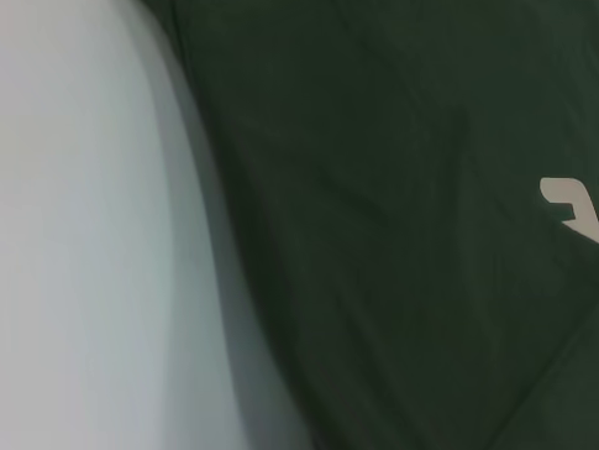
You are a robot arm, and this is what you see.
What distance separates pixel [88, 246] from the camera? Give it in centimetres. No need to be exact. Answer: 21
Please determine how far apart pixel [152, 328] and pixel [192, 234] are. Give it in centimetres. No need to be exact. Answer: 3
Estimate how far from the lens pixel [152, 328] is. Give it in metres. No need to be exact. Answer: 0.21
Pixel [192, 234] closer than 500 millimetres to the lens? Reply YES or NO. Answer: YES.
